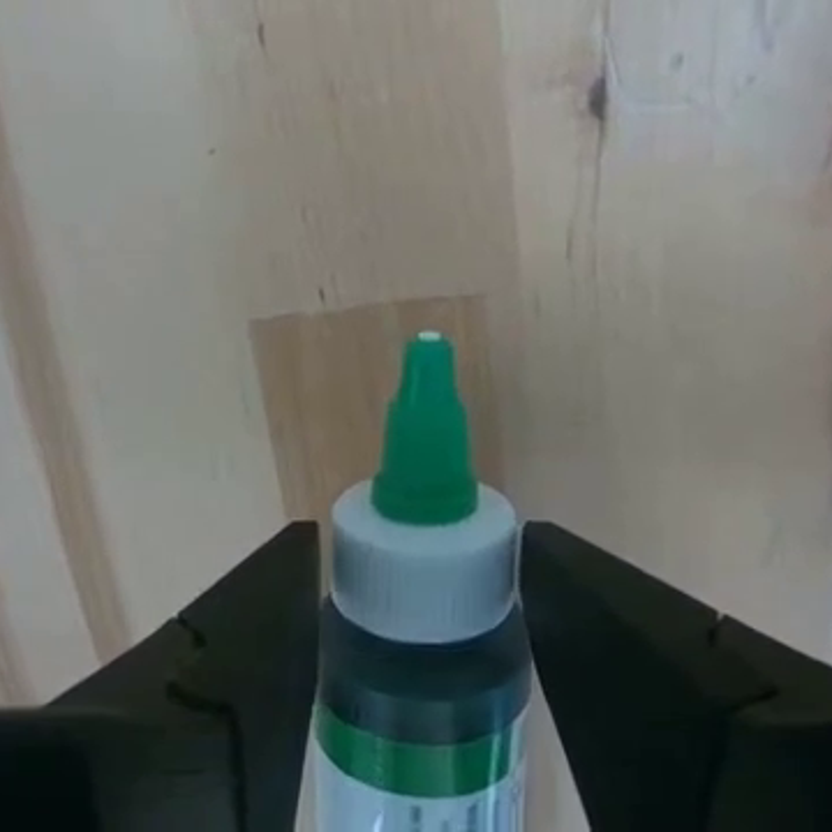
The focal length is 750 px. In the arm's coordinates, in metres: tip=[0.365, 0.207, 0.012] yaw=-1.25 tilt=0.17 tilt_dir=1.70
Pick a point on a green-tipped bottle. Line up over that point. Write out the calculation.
Green-tipped bottle: at (421, 576)
Where the gripper would land: (422, 548)
Error right in the image ≈ 0.001 m
Error up in the image ≈ 0.004 m
Image right, in the arm's axes = (cos(yaw), sin(yaw)) = (cos(-1.25), sin(-1.25)) = (0.315, -0.949)
Image up, in the arm's axes = (-sin(yaw), cos(yaw)) = (0.949, 0.315)
Move = error right × image right + error up × image up = 0.001 × (0.315, -0.949) + 0.004 × (0.949, 0.315) = (0.004, 0.000) m
Goal = tip + move = (0.365, 0.207) + (0.004, 0.000) = (0.369, 0.207) m
Length of the move = √(0.004² + 0.000²) = 0.004 m
Lined up before the move (within 0.02 m)? 0.004 < 0.02, so yes
